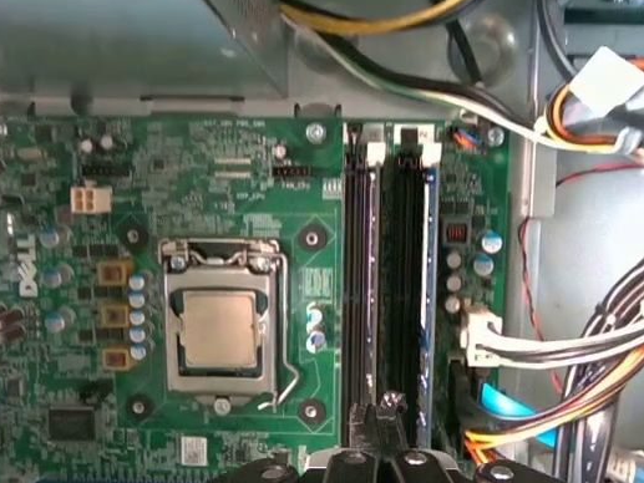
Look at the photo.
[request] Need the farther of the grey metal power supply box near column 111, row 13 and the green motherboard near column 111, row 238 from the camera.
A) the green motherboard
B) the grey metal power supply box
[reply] A) the green motherboard
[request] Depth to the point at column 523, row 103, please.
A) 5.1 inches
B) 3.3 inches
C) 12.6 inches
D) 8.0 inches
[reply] D) 8.0 inches
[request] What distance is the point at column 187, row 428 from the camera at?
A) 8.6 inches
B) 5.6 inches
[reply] A) 8.6 inches
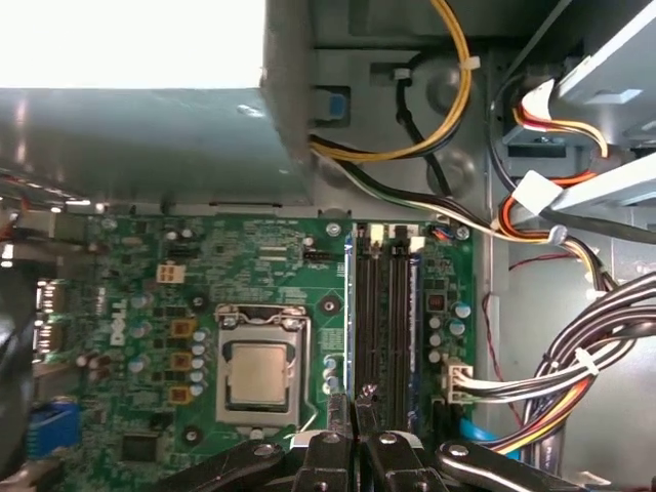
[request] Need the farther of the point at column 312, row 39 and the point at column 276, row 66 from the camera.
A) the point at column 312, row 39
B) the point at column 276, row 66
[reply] A) the point at column 312, row 39
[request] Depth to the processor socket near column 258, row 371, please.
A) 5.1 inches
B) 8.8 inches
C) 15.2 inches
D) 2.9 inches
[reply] B) 8.8 inches
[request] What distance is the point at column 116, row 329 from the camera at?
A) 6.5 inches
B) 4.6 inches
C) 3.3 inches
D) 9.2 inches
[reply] D) 9.2 inches
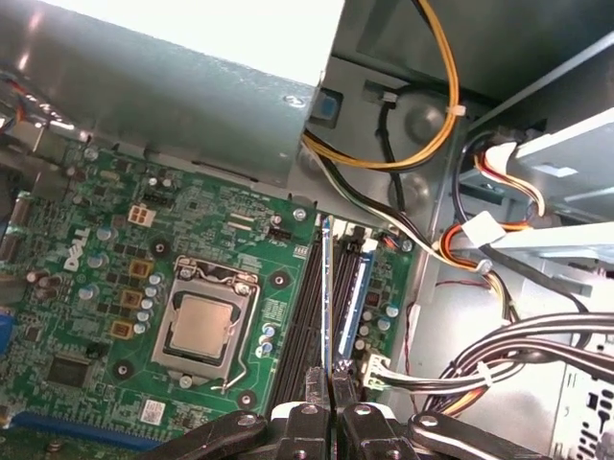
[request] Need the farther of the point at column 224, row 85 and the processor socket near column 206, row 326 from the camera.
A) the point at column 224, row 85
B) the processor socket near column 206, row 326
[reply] B) the processor socket near column 206, row 326
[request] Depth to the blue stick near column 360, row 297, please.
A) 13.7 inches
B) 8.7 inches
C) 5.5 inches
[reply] B) 8.7 inches
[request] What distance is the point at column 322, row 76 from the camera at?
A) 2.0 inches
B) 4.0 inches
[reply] B) 4.0 inches
